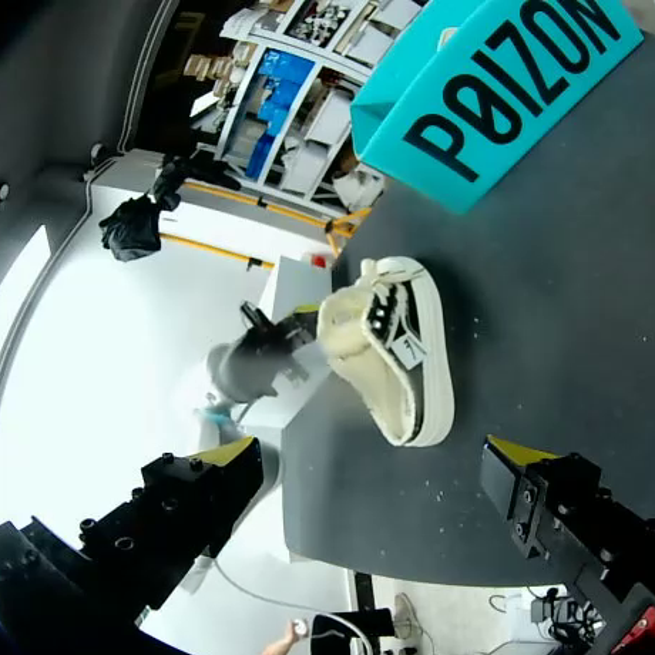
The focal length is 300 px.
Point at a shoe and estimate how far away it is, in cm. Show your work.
Pixel: (382, 323)
Edges: (329, 362), (445, 346)
Apparent span = √((445 − 329)² + (362 − 346)²) = 117 px
Actual span ≈ 12.7 cm
Depth = focal length × actual span / apparent span = 300 × 12.7 / 117 = 32.6 cm
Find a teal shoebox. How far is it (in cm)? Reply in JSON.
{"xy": [487, 96], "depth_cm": 21.4}
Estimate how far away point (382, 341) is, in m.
0.291
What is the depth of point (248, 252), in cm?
221.3
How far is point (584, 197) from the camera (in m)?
0.204
